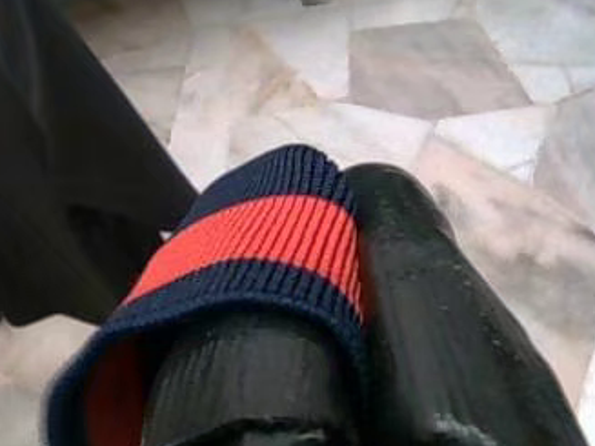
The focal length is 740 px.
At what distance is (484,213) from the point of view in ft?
3.58

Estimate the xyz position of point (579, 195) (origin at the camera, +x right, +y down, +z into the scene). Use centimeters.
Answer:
(40.0, -4.0, 109.4)

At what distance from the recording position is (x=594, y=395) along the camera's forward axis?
916 millimetres

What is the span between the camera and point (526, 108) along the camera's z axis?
47.56 inches

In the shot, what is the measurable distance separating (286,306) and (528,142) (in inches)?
45.79

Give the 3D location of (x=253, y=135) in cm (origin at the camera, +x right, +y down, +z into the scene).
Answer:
(-7.3, -14.8, 124.6)

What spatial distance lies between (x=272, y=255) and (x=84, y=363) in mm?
21

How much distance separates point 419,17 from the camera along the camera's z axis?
1.38 metres

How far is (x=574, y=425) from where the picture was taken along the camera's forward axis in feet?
0.26

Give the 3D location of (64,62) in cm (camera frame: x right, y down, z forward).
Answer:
(-12.6, -8.8, 39.3)

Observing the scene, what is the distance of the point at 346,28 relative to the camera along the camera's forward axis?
1390mm

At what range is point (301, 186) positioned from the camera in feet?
0.25

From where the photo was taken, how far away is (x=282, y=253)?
2.59 inches

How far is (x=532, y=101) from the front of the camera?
3.995 ft
